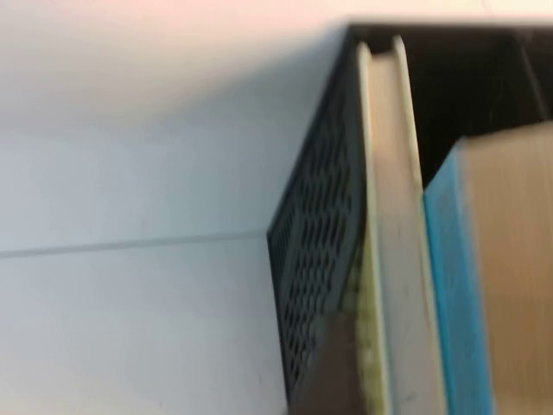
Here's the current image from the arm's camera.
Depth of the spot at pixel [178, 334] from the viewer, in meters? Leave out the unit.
0.460

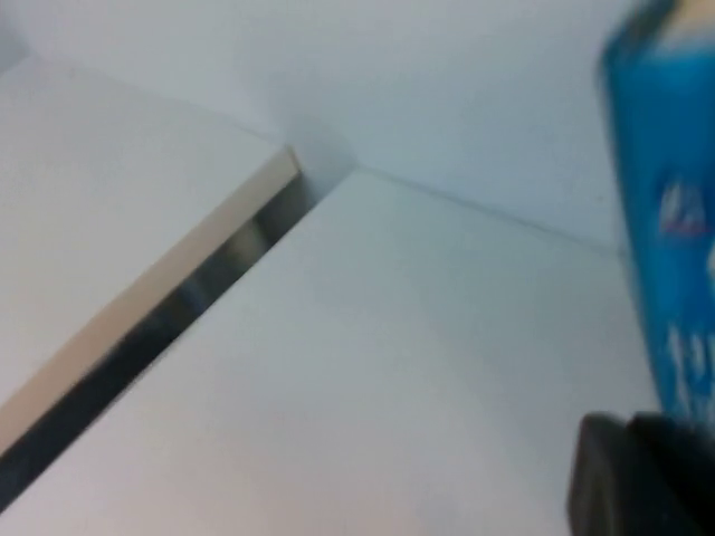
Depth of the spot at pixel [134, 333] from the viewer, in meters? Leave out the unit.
0.548

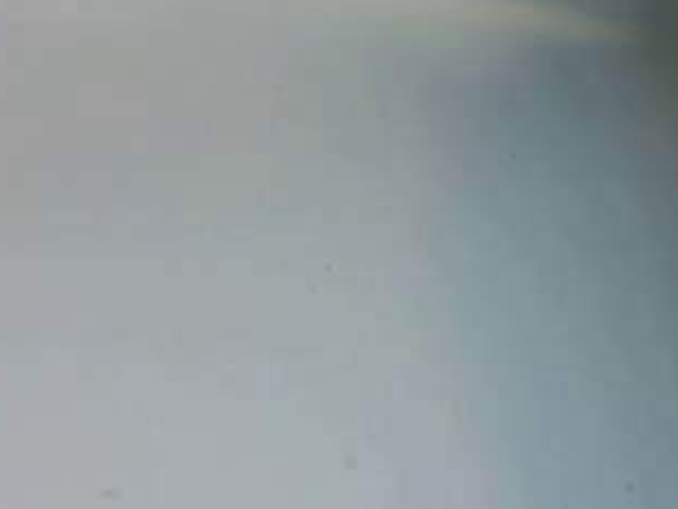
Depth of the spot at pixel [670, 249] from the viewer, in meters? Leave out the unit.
0.392

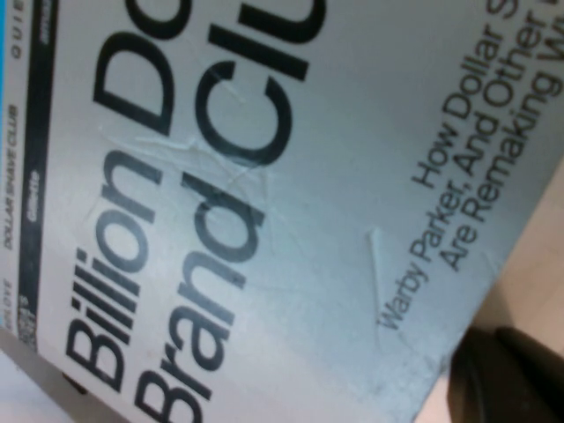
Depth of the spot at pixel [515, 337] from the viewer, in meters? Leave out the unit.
0.109

